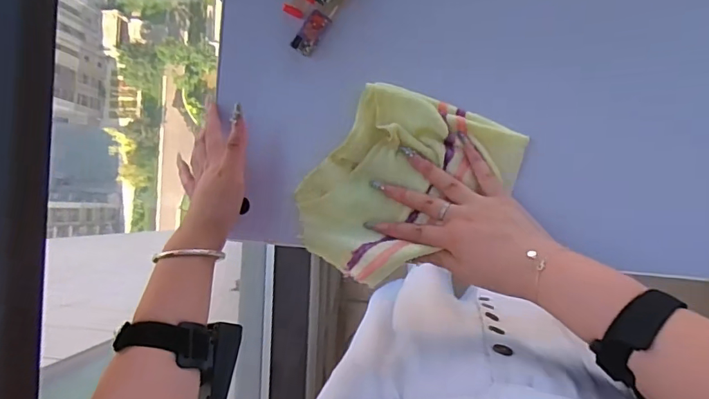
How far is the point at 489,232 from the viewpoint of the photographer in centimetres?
43.5

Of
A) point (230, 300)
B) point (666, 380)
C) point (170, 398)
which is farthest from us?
point (230, 300)

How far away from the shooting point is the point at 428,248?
472 millimetres

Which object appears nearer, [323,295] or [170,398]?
[170,398]

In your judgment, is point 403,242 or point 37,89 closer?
point 37,89

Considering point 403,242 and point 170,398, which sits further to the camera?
point 403,242

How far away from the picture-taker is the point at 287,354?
1.128 meters

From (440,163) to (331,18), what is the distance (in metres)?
0.190

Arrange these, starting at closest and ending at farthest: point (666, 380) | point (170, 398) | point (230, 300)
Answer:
point (666, 380)
point (170, 398)
point (230, 300)

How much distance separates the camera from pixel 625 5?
833 millimetres

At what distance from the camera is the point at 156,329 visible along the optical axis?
39.2 centimetres

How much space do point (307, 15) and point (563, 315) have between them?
38.0 cm

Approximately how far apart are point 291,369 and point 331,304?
0.564ft

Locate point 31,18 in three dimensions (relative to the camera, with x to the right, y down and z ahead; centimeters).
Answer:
(-21.2, -11.9, 32.1)

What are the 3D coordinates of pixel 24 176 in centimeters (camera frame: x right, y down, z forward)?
(-21.6, -1.5, 32.0)

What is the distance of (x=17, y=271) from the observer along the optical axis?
0.317m

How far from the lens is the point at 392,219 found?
0.489m

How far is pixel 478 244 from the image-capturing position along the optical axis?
0.437 meters

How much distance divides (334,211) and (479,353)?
19.3cm

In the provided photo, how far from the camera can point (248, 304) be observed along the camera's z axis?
3.654ft

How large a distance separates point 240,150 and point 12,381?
9.76 inches

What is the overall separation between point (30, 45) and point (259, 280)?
2.771 feet

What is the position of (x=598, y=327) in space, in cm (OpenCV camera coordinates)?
(18.2, 9.6, 36.5)
